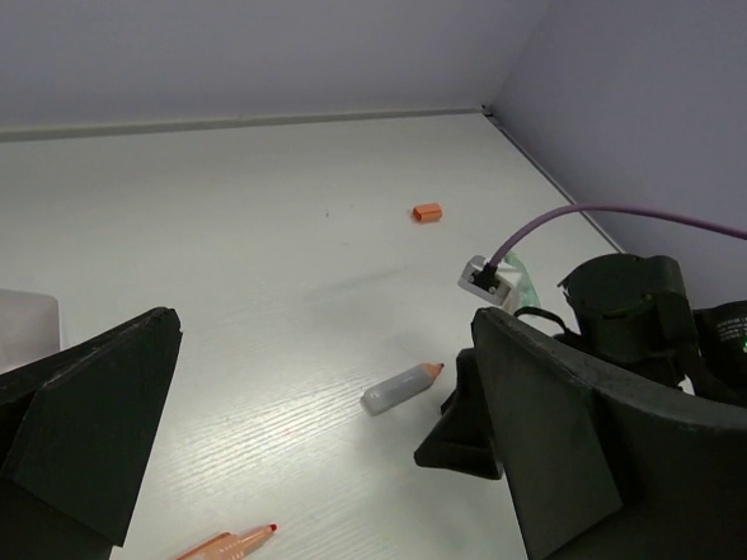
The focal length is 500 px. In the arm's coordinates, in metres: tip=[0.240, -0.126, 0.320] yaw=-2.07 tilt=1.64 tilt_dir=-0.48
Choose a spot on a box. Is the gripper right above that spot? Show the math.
Box: at (19, 326)
Where the gripper would land: below the picture
Gap right in the picture: about -0.188 m
Gap up in the picture: about 0.145 m
Picture right, in the arm's axes = (cos(yaw), sin(yaw)) = (cos(-2.07), sin(-2.07)) = (-0.479, -0.878)
Picture up, in the arm's axes = (-sin(yaw), cos(yaw)) = (0.878, -0.479)
Move = gap right * picture right + gap up * picture up = -0.188 * (-0.479, -0.878) + 0.145 * (0.878, -0.479) = (0.217, 0.096) m
New position = tip + move = (0.240, -0.126) + (0.217, 0.096) = (0.457, -0.030) m
Distance to move = sqrt(0.217^2 + 0.096^2) = 0.237 m
Lined up (within 0.02 m)? 0.237 >= 0.02, so no
